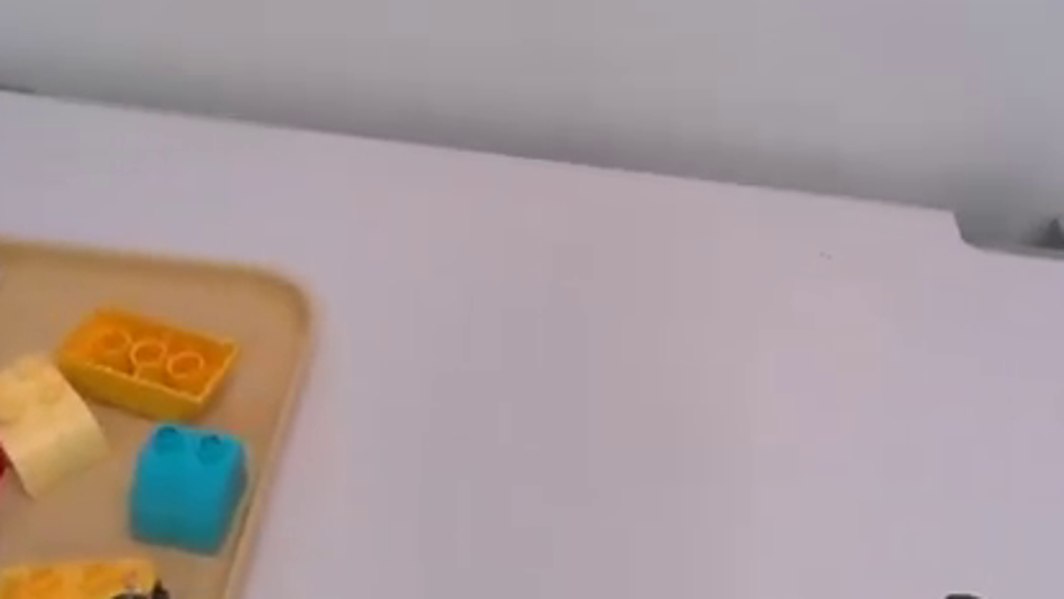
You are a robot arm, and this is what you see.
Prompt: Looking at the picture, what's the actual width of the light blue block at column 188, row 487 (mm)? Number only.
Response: 36

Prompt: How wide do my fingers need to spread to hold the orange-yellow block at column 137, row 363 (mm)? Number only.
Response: 38

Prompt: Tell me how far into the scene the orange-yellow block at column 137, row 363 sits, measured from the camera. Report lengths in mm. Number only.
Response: 390

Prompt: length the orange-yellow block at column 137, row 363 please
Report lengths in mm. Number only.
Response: 64

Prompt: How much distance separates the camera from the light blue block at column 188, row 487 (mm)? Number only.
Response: 349

